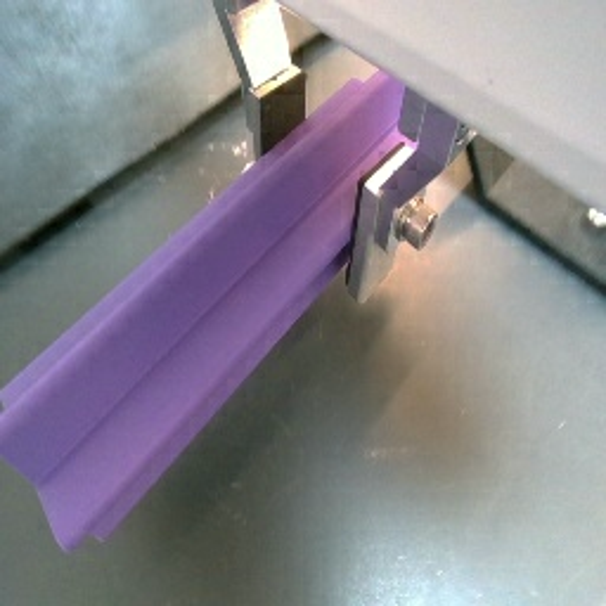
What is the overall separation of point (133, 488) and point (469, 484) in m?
0.115

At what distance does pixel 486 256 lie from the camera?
0.182 m

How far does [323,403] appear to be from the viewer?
151 mm

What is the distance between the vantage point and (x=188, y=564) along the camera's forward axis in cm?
12.6

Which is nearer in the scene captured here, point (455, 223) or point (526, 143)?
point (526, 143)

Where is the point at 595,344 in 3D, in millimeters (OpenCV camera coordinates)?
(130, 13, 159)

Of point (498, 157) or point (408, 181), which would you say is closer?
point (408, 181)

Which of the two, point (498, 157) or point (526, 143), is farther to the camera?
point (498, 157)

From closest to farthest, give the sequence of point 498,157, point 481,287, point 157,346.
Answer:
1. point 157,346
2. point 481,287
3. point 498,157

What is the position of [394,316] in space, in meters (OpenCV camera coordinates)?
(0.045, 0.004, 0.168)

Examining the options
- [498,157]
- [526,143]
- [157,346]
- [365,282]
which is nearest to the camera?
[526,143]

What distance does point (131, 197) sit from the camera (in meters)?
0.209

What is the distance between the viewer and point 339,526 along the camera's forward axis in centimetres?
13.0

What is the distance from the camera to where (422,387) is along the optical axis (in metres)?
0.152

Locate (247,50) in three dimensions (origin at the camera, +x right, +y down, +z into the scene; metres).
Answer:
(-0.017, -0.068, 0.131)

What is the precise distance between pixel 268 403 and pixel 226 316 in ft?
0.141

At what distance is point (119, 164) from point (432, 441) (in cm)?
19.0

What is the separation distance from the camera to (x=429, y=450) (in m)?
0.141

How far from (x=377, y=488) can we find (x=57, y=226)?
0.630ft

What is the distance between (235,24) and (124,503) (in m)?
0.122

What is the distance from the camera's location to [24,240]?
189mm

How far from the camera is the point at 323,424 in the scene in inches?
5.78

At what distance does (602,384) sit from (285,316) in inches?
5.25
